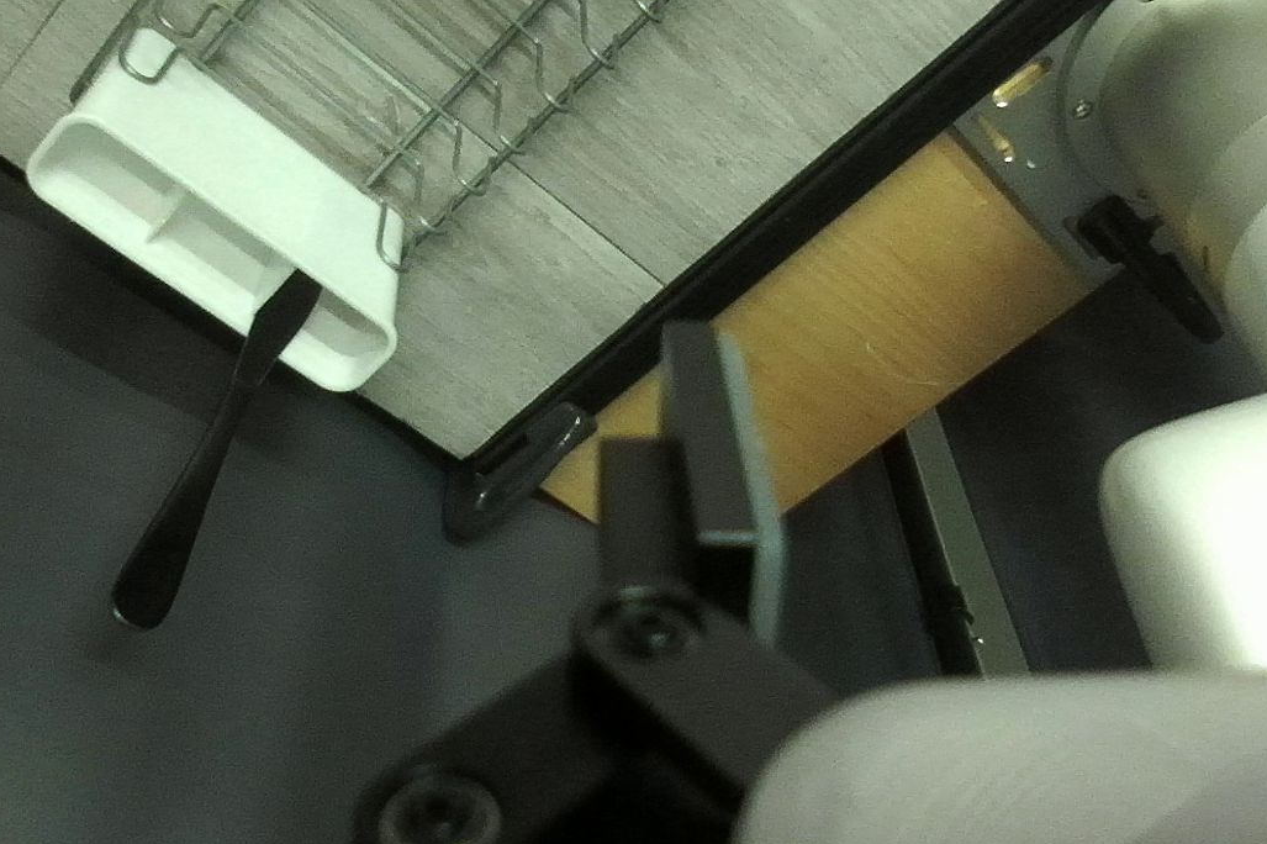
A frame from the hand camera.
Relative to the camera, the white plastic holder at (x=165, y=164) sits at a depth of 51 cm.
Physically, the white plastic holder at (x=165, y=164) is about 15 cm in length.
